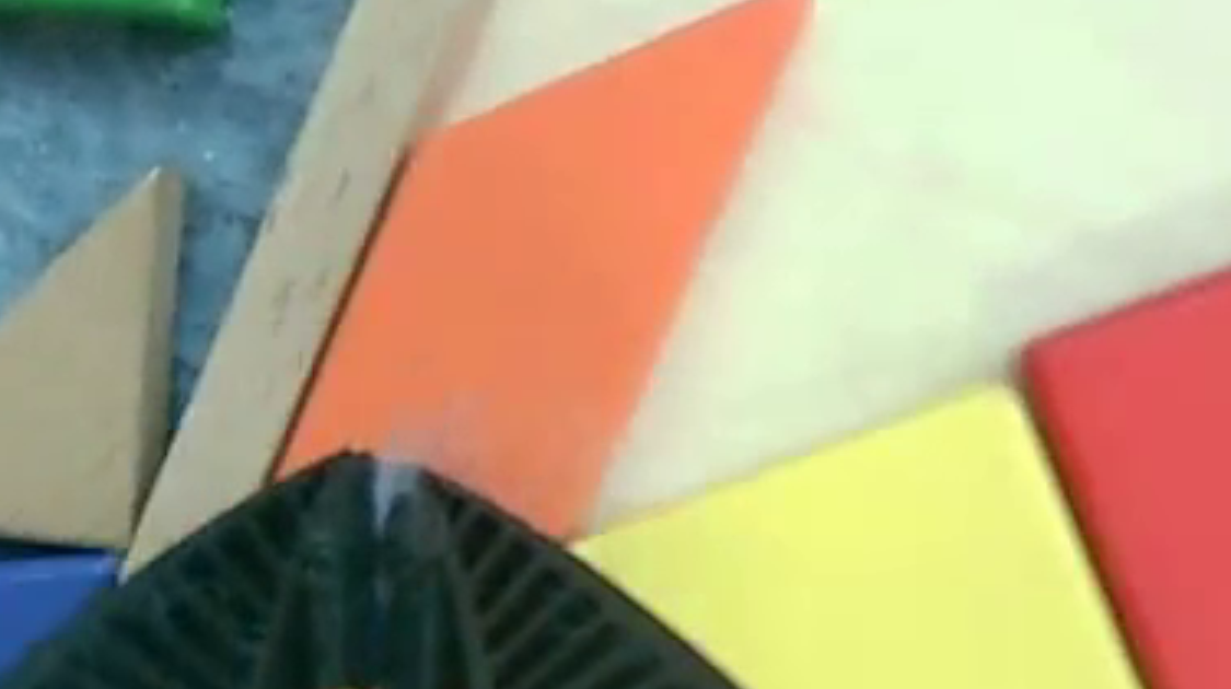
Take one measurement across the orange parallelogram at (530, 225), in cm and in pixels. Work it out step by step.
Actual size ≈ 2.6 cm
Edges: (401, 169), (683, 293)
Size in pixels = √((683 − 401)² + (293 − 169)²) = 308 px
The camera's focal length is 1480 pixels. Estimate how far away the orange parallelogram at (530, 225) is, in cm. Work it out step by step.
Distance = focal length × actual size ÷ size in pixels = 1480 × 2.6 ÷ 308 = 12.5 cm
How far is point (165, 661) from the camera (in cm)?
9.6
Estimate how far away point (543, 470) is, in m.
0.121
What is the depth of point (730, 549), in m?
0.117
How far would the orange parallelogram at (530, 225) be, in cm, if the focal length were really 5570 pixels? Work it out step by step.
Distance = focal length × actual size ÷ size in pixels = 5570 × 2.6 ÷ 308 = 47.0 cm
